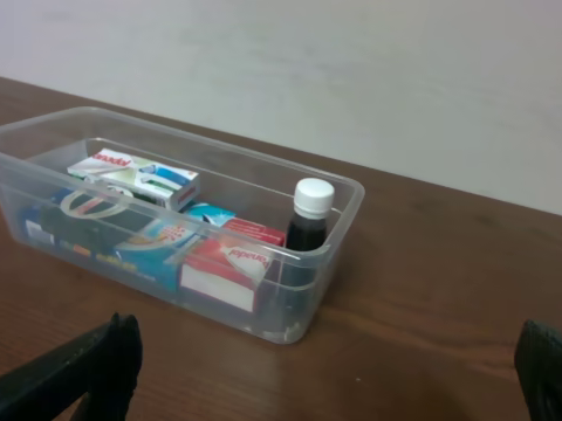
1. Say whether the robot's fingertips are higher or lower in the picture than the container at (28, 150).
In the picture, the robot's fingertips appear lower than the container at (28, 150).
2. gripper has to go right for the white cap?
Nope
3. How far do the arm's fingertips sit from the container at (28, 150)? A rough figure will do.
Looks like 39 centimeters.
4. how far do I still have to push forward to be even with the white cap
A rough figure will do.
Roughly 19 centimeters ahead of the tips.
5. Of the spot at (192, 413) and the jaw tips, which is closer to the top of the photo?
The jaw tips are nearer the top of the photo than the spot at (192, 413).
